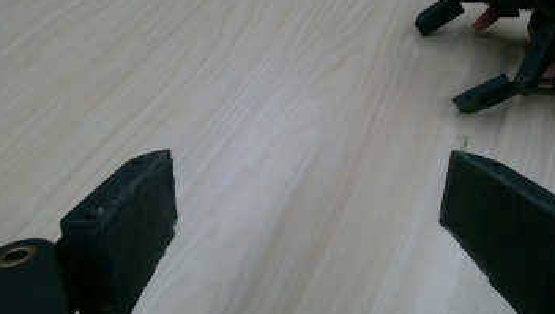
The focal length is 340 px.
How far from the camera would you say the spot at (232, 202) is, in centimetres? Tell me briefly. The spot at (232, 202) has a depth from the camera of 24.0 centimetres.
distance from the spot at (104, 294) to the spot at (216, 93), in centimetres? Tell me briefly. The distance from the spot at (104, 294) to the spot at (216, 93) is 23.5 centimetres.
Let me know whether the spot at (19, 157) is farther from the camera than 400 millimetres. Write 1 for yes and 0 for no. 0
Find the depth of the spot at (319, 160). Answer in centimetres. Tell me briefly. Along the camera's viewing axis, the spot at (319, 160) is 25.8 centimetres out.
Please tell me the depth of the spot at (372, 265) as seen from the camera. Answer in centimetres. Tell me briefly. From where the picture was taken, the spot at (372, 265) is about 22.1 centimetres away.
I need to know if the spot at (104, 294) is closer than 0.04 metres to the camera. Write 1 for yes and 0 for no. 0
